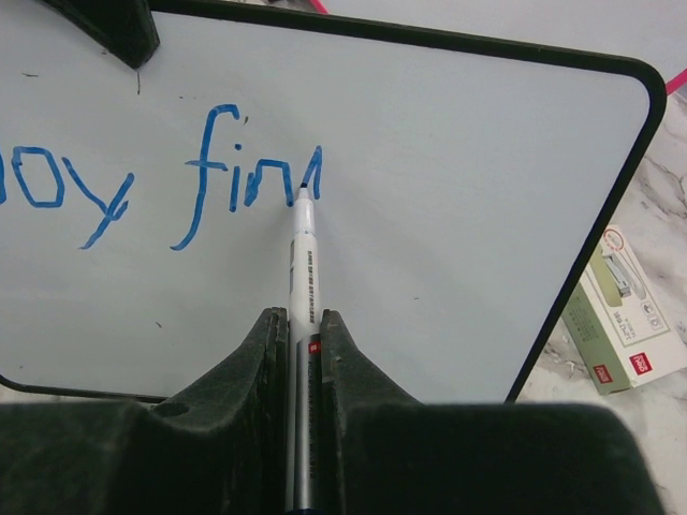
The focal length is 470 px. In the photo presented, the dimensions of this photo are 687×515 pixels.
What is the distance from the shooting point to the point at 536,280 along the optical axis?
22.6 centimetres

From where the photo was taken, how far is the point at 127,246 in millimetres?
205

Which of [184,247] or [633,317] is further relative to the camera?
[633,317]

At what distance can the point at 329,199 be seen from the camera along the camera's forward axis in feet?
0.64

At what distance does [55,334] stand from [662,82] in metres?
0.29

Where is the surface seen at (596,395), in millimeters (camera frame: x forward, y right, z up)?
(338, 181, -99)

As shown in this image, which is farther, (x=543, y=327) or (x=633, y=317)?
(x=633, y=317)

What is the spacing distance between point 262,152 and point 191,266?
0.07 metres

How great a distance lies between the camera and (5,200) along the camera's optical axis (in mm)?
189

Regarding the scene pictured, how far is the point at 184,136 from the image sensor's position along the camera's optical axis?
0.586 feet

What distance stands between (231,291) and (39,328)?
0.341 feet

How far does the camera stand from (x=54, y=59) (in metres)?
0.16

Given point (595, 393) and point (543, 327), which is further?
point (595, 393)

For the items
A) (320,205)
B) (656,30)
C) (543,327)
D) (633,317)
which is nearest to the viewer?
(320,205)

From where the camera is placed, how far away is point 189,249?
207 mm

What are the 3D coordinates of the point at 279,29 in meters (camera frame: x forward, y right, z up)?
(0.160, -0.022, 0.079)

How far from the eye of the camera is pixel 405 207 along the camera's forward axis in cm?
20.0

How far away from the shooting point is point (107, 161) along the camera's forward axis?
18.3cm

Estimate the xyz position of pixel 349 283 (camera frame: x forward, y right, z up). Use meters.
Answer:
(0.221, 0.003, -0.012)

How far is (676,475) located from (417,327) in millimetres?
242

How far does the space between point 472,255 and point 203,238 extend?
0.400ft

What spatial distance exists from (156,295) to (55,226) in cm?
5.3

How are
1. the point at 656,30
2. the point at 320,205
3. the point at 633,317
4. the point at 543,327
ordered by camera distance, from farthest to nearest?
the point at 633,317 > the point at 656,30 > the point at 543,327 > the point at 320,205
